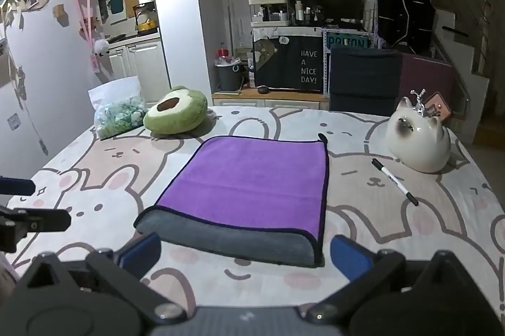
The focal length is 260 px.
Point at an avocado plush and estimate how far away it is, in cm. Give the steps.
Position in the image: (182, 109)
Edges: (155, 133), (202, 93)
Apparent size = sqrt((202 - 155)^2 + (133 - 93)^2) = 62 px
True size ≈ 16.7 cm
Depth = focal length * true size / apparent size = 260 * 16.7 / 62 = 70.0 cm
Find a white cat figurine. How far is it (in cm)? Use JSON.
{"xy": [418, 140], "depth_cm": 45.6}
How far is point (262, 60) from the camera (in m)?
2.206
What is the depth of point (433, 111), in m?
0.465
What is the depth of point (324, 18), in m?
1.966
